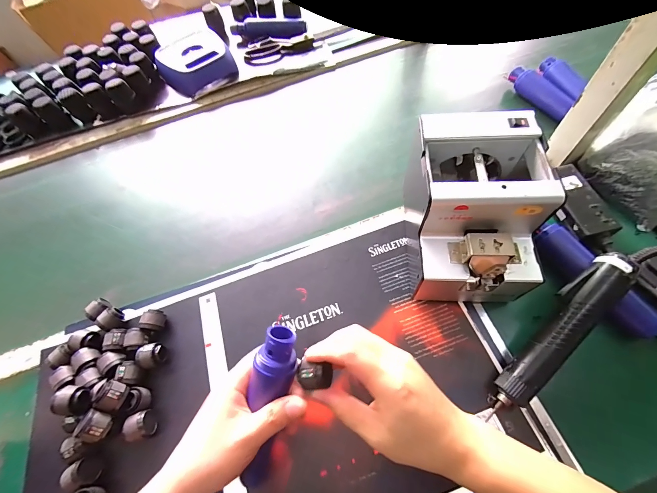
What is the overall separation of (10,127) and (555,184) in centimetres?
105.1

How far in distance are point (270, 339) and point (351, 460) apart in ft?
0.58

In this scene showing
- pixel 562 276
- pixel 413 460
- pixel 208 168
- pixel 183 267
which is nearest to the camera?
pixel 413 460

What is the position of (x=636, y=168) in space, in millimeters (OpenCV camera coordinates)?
(429, -108, 403)

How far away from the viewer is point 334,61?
0.66 m

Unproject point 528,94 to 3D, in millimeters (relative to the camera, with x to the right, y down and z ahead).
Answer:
(369, -280, 534)

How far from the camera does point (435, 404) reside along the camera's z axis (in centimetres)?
23.6

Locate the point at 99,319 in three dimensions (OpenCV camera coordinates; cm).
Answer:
(-30.7, 9.8, 39.0)

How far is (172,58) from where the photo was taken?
67.2 centimetres

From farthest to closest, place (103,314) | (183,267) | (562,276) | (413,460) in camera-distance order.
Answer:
(183,267)
(103,314)
(562,276)
(413,460)

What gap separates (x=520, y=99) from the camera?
0.55 m

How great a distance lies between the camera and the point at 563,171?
421 millimetres

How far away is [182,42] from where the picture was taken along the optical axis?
2.198 feet

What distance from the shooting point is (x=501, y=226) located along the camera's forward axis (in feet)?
1.06

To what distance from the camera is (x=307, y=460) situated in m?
0.32

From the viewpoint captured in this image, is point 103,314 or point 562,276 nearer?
point 562,276

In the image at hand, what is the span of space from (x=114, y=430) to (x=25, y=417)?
158 mm

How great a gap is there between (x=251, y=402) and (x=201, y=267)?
0.840ft

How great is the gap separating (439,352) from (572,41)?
28.34 inches

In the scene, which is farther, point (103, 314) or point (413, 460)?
point (103, 314)

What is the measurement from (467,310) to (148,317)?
418 millimetres

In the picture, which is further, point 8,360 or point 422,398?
point 8,360

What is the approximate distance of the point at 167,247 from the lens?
1.624 feet
